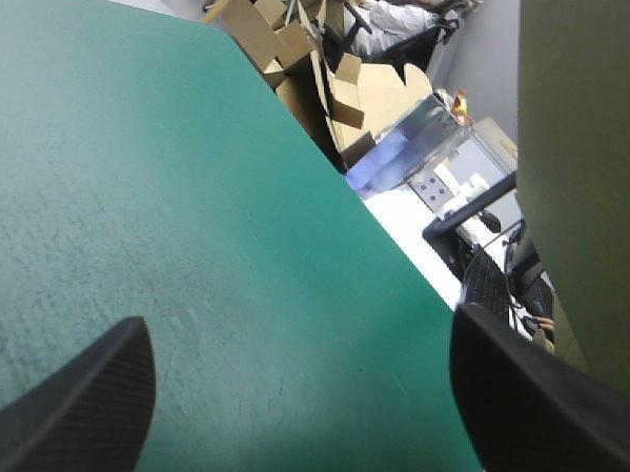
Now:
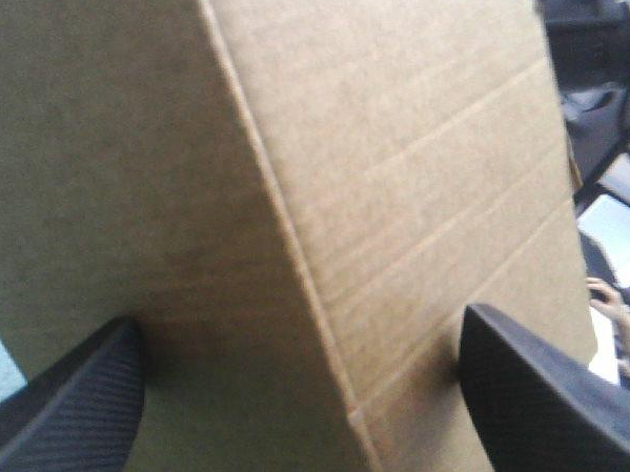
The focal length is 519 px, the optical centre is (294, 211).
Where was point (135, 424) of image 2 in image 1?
on the gripper
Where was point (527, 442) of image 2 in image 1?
on the gripper
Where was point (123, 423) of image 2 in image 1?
on the gripper
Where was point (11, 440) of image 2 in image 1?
on the gripper
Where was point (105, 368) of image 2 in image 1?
on the gripper
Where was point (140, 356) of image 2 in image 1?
on the gripper
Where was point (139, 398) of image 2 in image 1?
on the gripper
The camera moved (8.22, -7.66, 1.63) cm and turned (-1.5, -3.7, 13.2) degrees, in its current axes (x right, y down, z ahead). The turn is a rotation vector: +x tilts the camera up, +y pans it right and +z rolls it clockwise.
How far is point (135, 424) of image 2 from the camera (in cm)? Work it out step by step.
Match in image 1: it moves with the camera, so can't triangulate
Estimated depth ≈ 11.2 cm
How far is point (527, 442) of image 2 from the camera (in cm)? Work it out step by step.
Match in image 1: it moves with the camera, so can't triangulate
Estimated depth ≈ 9.1 cm
